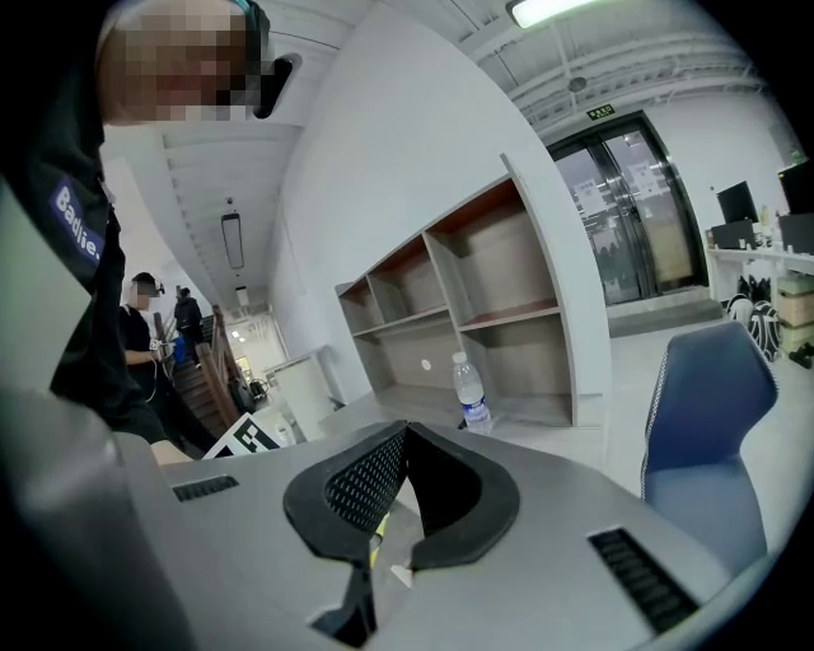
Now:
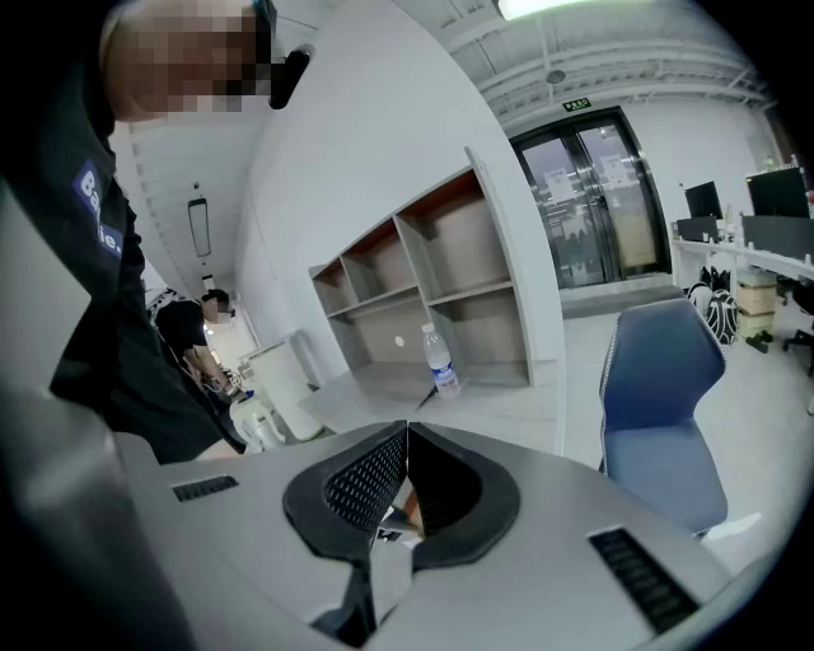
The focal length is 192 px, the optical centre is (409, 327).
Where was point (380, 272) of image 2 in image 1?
[408, 292]
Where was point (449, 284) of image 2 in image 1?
[483, 307]
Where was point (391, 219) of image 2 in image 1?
[420, 236]
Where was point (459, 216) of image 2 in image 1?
[495, 232]
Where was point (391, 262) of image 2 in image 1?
[419, 282]
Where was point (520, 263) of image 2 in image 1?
[564, 284]
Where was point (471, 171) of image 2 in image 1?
[509, 180]
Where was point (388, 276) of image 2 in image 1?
[416, 297]
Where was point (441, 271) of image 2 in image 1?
[475, 292]
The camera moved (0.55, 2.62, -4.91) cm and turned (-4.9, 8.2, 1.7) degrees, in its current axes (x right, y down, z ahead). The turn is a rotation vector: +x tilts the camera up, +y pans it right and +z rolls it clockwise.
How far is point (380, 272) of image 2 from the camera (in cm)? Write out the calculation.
Match in image 1: (408, 292)
Lens distortion: small
Corrected for the turn = (408, 292) rotated by (4.9, -8.2, -1.7) degrees = (379, 275)
Parallax in y = 275 - 272 = 3 px, too small to triangulate
Depth ≈ 75.7 cm
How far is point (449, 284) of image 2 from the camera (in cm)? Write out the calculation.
Match in image 1: (483, 307)
Lens distortion: small
Corrected for the turn = (483, 307) rotated by (4.9, -8.2, -1.7) degrees = (453, 290)
Parallax in y = 290 - 284 = 6 px, too small to triangulate
Depth ≈ 60.5 cm
